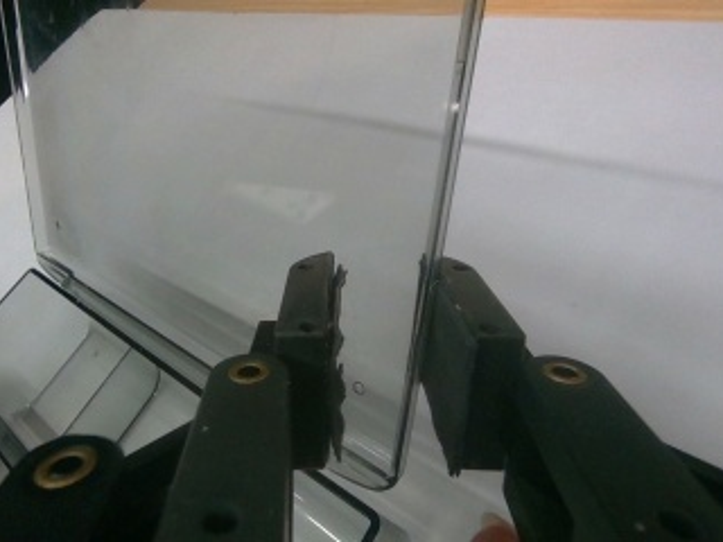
the spot at <46, 308>/the spot at <660, 294> farther from lens	the spot at <46, 308>
foreground pick, the spot at <534, 247> vs the spot at <640, 39>	the spot at <534, 247>
the spot at <462, 229> range from camera	19.8 centimetres
the spot at <161, 421> distance from lens	19.0 centimetres
the spot at <624, 102> z-depth	20.8 centimetres
